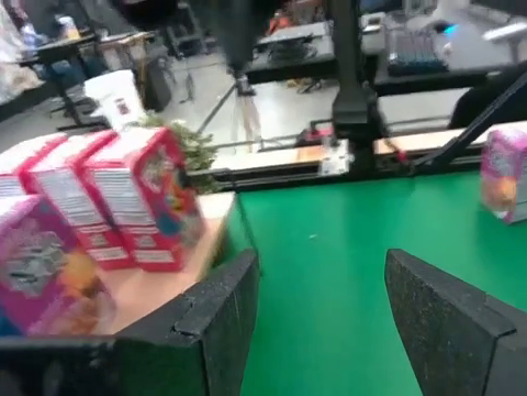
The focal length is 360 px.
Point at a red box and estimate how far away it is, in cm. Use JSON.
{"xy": [137, 166], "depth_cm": 27.9}
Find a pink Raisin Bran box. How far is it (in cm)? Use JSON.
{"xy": [518, 149], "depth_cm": 45.1}
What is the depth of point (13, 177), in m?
0.294
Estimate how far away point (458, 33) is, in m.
1.218
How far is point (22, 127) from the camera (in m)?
4.590
